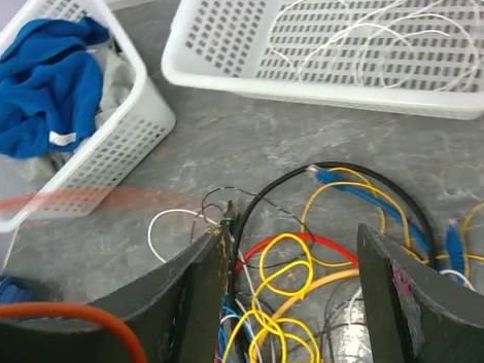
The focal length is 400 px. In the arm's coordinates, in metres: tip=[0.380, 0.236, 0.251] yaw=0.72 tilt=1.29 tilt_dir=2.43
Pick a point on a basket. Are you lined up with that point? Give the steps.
Basket: pixel (242, 17)
Going straight down, the gripper lands at: (414, 295)
Offset right in the image ≈ -0.155 m
Offset up in the image ≈ 0.326 m
Image right, in the arm's axes = (cos(yaw), sin(yaw)) = (cos(0.72), sin(0.72)) = (0.752, 0.659)
Image up, in the arm's axes = (-sin(yaw), cos(yaw)) = (-0.659, 0.752)
Move = offset right · image right + offset up · image up = -0.155 · (0.752, 0.659) + 0.326 · (-0.659, 0.752) = (-0.331, 0.143) m
Target = tip + move = (0.380, 0.236) + (-0.331, 0.143) = (0.049, 0.379) m
Length of the move = √((-0.331)² + 0.143²) = 0.361 m
Lined up (within 0.02 m)? 0.361 ≥ 0.02, so no
